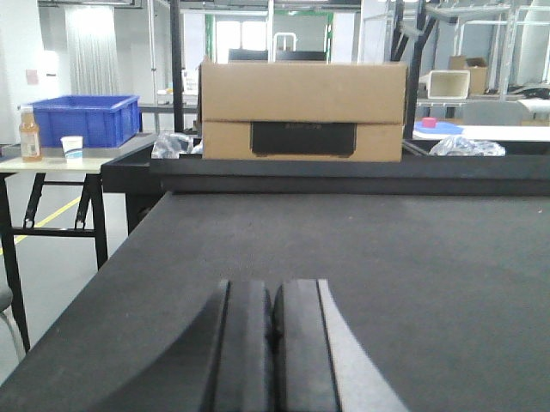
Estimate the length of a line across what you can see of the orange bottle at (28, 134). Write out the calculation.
True size ≈ 18.5 cm
Opposite edges: (26, 105), (31, 160)
Size in pixels = √((31 - 26)² + (160 - 105)²) = 55 px
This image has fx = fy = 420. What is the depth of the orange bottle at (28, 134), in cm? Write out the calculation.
Depth = focal length × true size / size in pixels = 420 × 18.5 / 55 = 141.3 cm
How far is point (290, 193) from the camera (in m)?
0.948
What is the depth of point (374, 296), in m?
0.530
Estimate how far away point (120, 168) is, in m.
1.243
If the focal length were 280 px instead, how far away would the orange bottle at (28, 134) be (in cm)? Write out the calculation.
Depth = focal length × true size / size in pixels = 280 × 18.5 / 55 = 94.2 cm
